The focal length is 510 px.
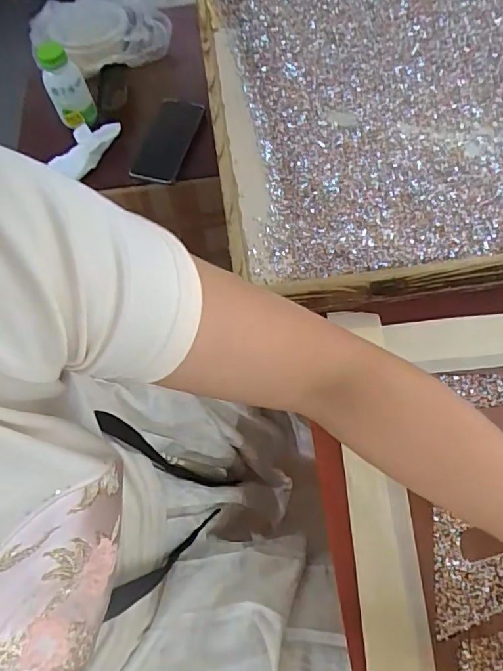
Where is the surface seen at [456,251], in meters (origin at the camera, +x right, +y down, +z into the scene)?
(0.200, -0.082, 0.499)

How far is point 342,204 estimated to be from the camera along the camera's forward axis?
0.537 m

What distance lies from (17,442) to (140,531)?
0.265 meters

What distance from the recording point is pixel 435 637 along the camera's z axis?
0.384 metres

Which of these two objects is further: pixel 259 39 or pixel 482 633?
pixel 259 39

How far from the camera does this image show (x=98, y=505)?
0.941 ft

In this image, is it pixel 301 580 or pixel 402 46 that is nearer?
pixel 301 580

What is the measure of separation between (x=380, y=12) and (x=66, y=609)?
2.380ft

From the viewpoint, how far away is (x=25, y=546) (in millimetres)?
258

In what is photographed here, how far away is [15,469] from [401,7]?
71.0 centimetres

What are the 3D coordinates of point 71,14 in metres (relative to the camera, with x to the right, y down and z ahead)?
(-0.289, -0.516, 0.821)

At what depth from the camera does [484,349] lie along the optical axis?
1.552 ft

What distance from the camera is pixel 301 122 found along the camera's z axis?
58.3 centimetres

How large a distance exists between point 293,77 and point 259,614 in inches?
23.11

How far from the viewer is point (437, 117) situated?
57.8 centimetres

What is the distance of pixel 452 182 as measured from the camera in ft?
1.784

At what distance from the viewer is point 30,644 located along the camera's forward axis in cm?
26.7

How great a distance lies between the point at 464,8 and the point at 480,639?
71.6cm

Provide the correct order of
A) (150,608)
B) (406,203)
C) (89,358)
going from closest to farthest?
(89,358) → (150,608) → (406,203)

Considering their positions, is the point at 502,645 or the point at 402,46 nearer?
the point at 502,645

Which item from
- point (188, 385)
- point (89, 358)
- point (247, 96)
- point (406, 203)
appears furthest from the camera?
point (247, 96)

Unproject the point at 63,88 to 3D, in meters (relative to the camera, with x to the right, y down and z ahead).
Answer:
(-0.274, -0.359, 0.744)
